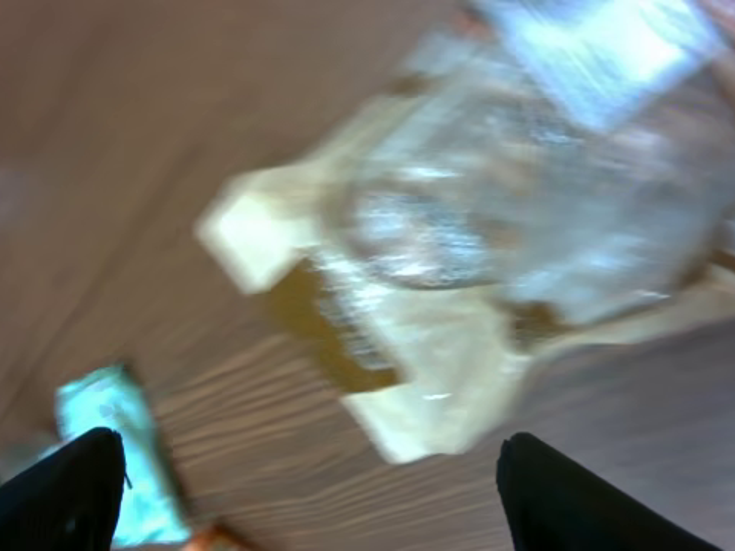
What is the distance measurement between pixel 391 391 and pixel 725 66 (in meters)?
0.18

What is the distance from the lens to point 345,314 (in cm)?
24.7

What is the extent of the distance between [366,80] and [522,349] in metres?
0.13

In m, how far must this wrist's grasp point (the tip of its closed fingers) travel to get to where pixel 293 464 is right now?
0.21

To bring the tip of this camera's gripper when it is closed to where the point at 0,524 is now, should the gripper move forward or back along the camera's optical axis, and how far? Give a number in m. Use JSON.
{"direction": "back", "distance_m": 0.039}

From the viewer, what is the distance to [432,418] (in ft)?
0.79

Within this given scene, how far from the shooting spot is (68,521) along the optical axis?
2.79 inches

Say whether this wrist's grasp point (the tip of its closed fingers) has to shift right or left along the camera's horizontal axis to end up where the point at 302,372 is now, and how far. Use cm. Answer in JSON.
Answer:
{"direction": "left", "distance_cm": 2.6}

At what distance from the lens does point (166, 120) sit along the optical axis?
0.28 meters

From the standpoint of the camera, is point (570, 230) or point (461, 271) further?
point (461, 271)

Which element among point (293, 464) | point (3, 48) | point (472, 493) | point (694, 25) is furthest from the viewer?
point (3, 48)

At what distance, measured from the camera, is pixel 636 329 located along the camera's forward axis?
0.643 ft

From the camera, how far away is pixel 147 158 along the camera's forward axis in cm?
28.8

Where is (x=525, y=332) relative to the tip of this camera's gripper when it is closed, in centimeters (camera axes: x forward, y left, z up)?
(11.9, -7.5, 1.1)

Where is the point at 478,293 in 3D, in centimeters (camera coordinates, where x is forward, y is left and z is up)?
(21.8, -4.7, -0.7)

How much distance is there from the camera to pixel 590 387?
0.21 meters

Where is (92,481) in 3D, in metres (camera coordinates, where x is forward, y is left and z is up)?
(0.078, 0.045, -0.034)

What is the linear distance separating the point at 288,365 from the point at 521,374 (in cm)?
12.3

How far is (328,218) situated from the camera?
23.9 cm

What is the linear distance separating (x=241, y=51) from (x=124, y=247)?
15.3cm

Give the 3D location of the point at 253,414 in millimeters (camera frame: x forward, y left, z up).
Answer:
(294, 69, -84)

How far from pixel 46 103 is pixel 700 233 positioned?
1.236 feet

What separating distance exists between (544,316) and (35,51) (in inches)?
14.02

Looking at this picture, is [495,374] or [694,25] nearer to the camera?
[694,25]

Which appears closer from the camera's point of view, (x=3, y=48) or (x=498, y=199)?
(x=498, y=199)

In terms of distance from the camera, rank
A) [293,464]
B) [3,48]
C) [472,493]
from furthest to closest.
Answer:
1. [3,48]
2. [293,464]
3. [472,493]

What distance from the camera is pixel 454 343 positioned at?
0.23m
